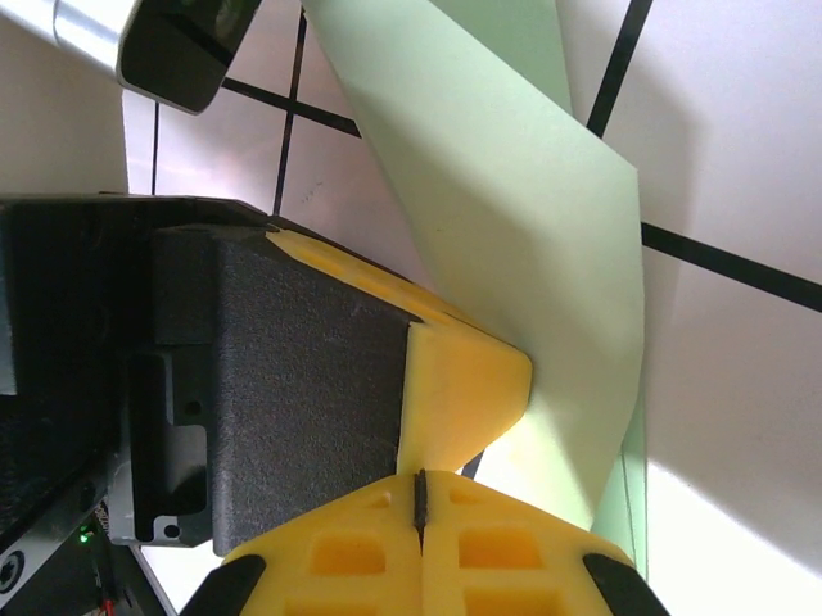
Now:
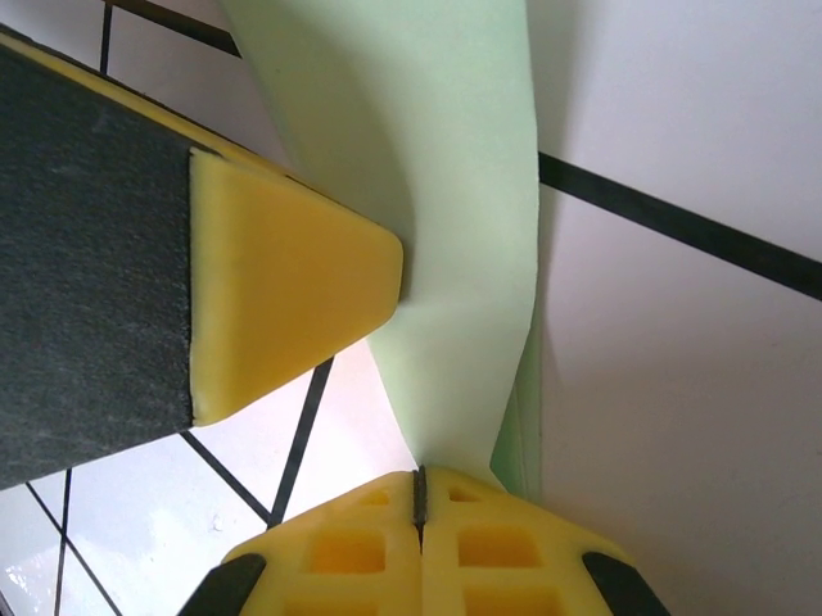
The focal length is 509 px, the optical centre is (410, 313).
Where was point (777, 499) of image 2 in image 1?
out of view
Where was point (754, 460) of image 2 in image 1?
out of view
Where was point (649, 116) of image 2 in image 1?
[803, 215]
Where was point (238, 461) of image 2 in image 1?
hidden
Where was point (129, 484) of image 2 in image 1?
hidden
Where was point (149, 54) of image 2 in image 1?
[327, 152]
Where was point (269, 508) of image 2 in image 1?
hidden
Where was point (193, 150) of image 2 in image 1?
moved
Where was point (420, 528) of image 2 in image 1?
on the gripper
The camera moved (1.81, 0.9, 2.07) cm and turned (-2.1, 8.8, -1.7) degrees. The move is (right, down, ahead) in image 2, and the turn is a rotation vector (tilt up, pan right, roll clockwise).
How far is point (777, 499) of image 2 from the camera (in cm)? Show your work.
Match in image 1: out of view, so can't triangulate
Depth ≈ 6.5 cm
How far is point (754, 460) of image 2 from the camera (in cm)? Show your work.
Match in image 1: out of view, so can't triangulate
Depth ≈ 6.6 cm
